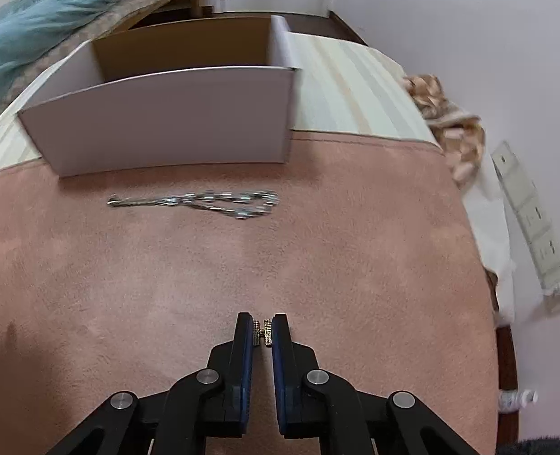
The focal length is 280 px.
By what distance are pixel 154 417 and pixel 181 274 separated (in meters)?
0.085

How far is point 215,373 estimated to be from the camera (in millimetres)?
72

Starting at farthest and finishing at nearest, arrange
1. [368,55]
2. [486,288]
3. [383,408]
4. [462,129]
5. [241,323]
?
[462,129], [368,55], [486,288], [241,323], [383,408]

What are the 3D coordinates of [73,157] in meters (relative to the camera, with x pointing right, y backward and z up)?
(-0.141, -0.151, 0.052)

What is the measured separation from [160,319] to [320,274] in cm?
8.4

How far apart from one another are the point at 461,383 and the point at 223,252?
0.153 metres

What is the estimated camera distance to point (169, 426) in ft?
0.163

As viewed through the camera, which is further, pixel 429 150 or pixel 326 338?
pixel 429 150

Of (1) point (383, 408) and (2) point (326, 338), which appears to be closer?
(1) point (383, 408)

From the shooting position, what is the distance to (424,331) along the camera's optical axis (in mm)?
129

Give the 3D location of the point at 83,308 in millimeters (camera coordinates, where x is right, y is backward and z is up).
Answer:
(-104, -117, -42)

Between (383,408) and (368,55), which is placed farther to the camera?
(368,55)

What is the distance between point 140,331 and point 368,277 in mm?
121

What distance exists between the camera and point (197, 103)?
0.449ft

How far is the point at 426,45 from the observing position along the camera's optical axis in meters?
0.784

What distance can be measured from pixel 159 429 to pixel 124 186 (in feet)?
0.510

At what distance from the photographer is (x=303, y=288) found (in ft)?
0.450

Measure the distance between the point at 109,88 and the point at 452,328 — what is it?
0.761 feet

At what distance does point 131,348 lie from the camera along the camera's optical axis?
11.1 cm

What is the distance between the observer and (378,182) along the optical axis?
0.598ft

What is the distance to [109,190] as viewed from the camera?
160 millimetres

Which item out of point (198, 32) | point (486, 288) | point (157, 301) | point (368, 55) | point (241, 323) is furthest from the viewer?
point (368, 55)

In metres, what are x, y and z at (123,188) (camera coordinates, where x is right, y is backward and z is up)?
(-0.101, -0.162, 0.028)
